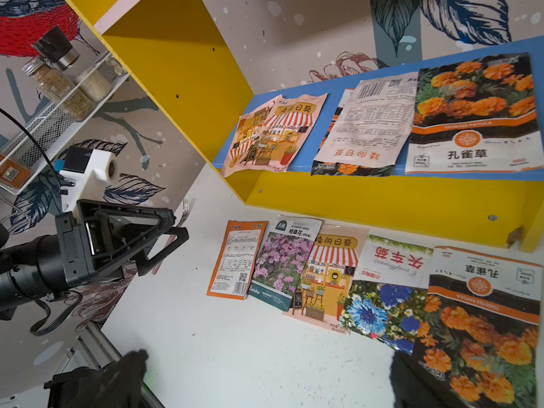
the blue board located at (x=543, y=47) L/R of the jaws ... right
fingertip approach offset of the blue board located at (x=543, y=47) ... 28.1 cm
